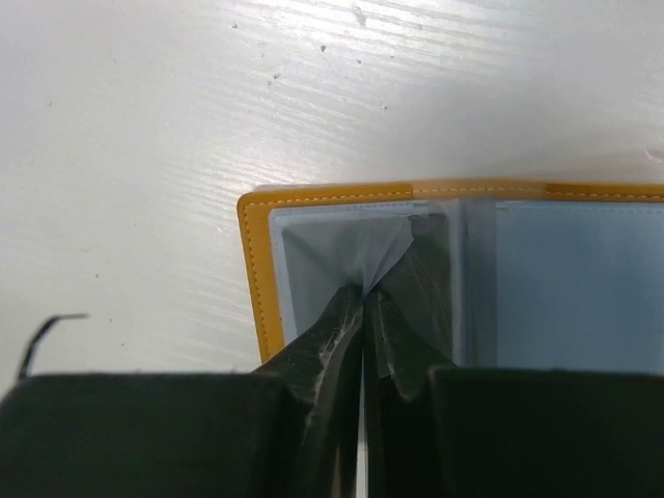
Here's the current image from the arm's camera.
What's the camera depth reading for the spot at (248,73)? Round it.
6 inches

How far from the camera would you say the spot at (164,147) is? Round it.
6 inches

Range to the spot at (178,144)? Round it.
6 inches

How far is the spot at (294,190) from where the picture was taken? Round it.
6 inches

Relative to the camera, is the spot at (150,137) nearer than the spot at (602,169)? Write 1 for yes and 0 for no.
0

